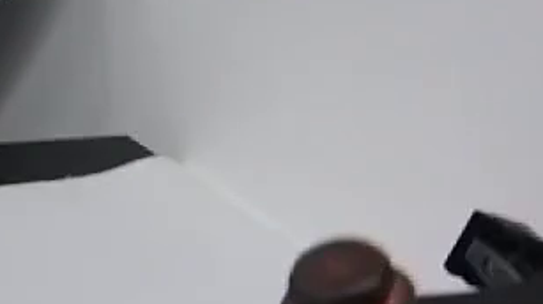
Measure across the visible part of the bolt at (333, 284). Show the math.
True span ≈ 1.7 cm
Endpoints: (286, 297), (390, 269)
Span in the image = √((390 - 286)² + (297 - 269)²) = 108 px
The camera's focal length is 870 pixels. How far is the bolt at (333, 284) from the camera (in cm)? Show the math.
Distance from the camera = focal length · true span / span in the image = 870 · 1.7 / 108 = 13.7 cm
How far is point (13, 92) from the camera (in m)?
1.02
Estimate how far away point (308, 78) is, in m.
0.86
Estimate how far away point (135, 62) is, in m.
0.94
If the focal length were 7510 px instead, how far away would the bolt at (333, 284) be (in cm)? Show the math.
Distance from the camera = focal length · true span / span in the image = 7510 · 1.7 / 108 = 118.2 cm
